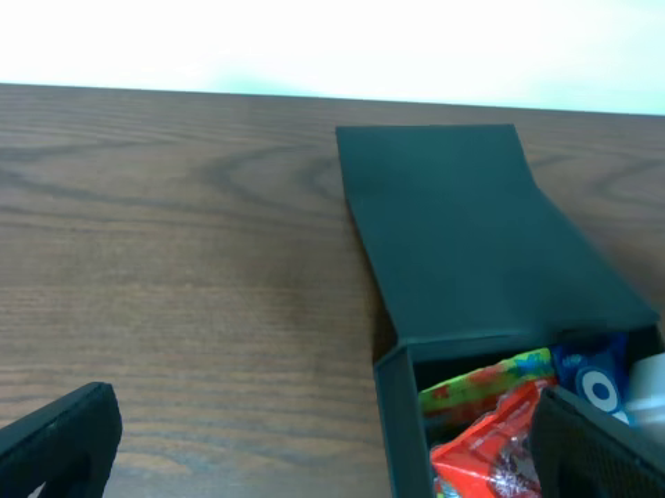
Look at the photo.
Question: Let me know the depth of the surface at (362, 61). Use centimetres.
Answer: Approx. 47.1 centimetres

Question: The surface at (441, 421) or the surface at (624, 190), which one's closer?
Answer: The surface at (441, 421)

Question: Camera distance of the surface at (432, 300) in centimetres?
Answer: Approx. 32.8 centimetres

Question: Let me know the depth of the surface at (146, 367). Use centimetres.
Answer: Approx. 34.4 centimetres

Question: Distance of the surface at (146, 367) relative to the surface at (624, 190) in centimetres?
Answer: Approx. 50.5 centimetres

Question: Give me the range from the camera to the surface at (53, 44). Use centimetres.
Answer: Approx. 43.4 centimetres

Question: So how far away from us is the surface at (107, 199) in this picture in centimetres?
Answer: Approx. 39.5 centimetres

